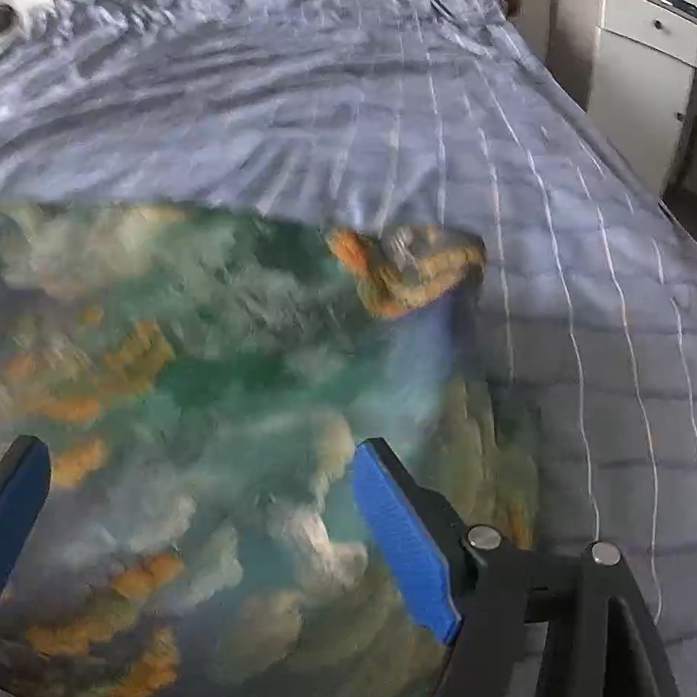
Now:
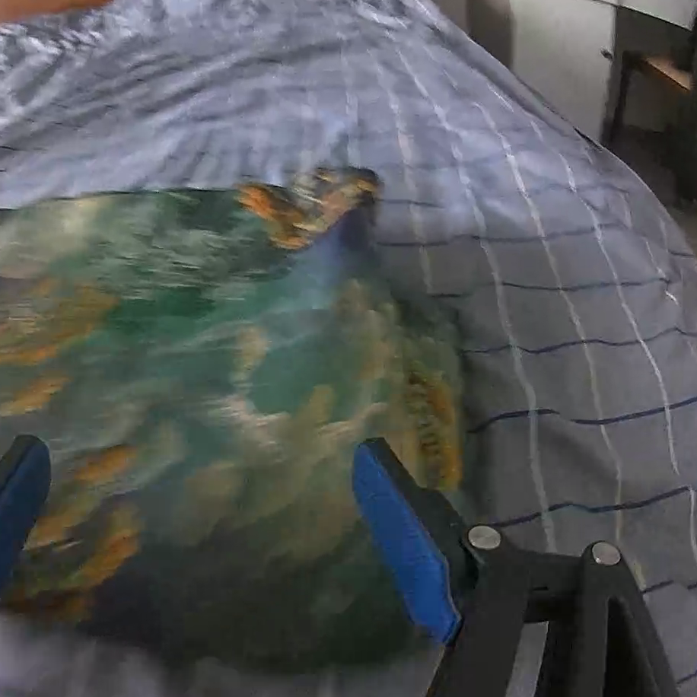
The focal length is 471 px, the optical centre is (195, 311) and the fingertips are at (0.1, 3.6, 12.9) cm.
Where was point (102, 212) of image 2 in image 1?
[168, 230]
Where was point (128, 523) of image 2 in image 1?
[168, 646]
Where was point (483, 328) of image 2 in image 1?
[562, 433]
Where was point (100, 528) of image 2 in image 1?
[134, 646]
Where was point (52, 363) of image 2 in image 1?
[97, 424]
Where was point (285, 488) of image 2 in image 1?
[349, 631]
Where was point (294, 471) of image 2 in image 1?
[362, 614]
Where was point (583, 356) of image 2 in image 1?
[650, 479]
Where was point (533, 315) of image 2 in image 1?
[608, 423]
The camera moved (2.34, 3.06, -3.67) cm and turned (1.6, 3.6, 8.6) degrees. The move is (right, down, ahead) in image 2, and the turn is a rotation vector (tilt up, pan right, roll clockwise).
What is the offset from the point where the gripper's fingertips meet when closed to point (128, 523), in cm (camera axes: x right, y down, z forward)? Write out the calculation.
In image 1: (168, 646)
Lens distortion: too large to triangulate
Estimated depth ~ 15.0 cm
Right of the camera ~ -2.3 cm
Down from the camera ~ 7.3 cm
From the fingertips = (right, down, depth) - fingertips = (-2.3, 7.3, 15.0) - (0.1, 3.6, 12.9) = (-2.4, 3.7, 2.1) cm
Is that point where the fingertips would close? no
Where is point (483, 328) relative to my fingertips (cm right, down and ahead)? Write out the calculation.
In image 1: (562, 433)
Lens distortion: too large to triangulate
Estimated depth ~ 21.1 cm
Right of the camera ~ 15.0 cm
Down from the camera ~ 0.9 cm
From the fingertips = (right, down, depth) - fingertips = (15.0, 0.9, 21.1) - (0.1, 3.6, 12.9) = (14.9, -2.7, 8.2) cm
Is that point where the fingertips would close? no
